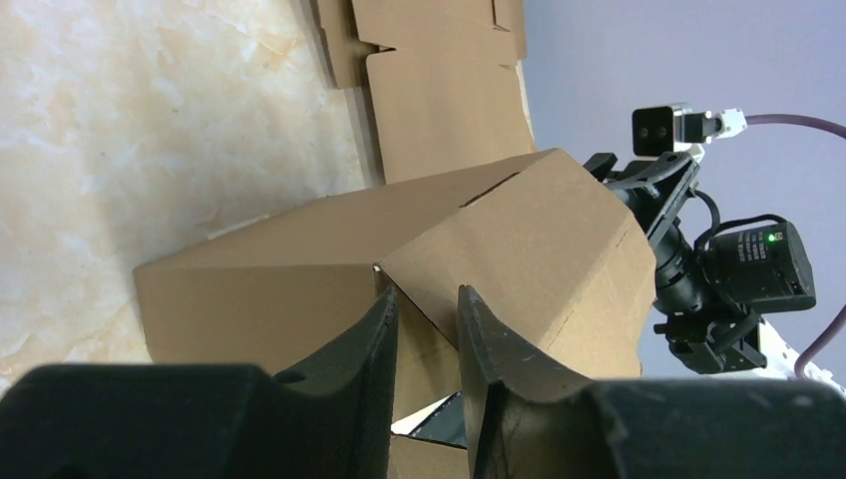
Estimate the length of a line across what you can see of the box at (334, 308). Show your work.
True span: about 35.8 cm
Opposite edges: (147, 342), (652, 252)
Apparent span = sqrt((652 - 147)^2 + (342 - 252)^2) = 513 px
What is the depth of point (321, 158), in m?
0.45
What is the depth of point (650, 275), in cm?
28.2
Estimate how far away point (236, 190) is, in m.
0.38
